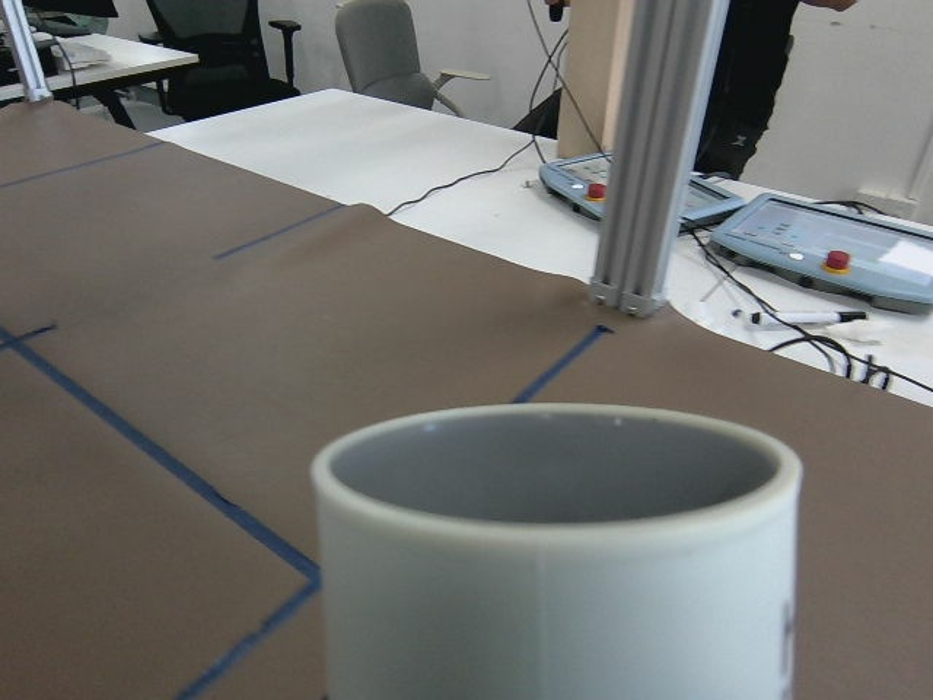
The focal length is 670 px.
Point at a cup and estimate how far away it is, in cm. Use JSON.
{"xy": [532, 550], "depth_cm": 9.6}
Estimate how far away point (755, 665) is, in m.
0.104
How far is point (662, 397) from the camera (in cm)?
53.9
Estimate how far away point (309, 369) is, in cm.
56.6
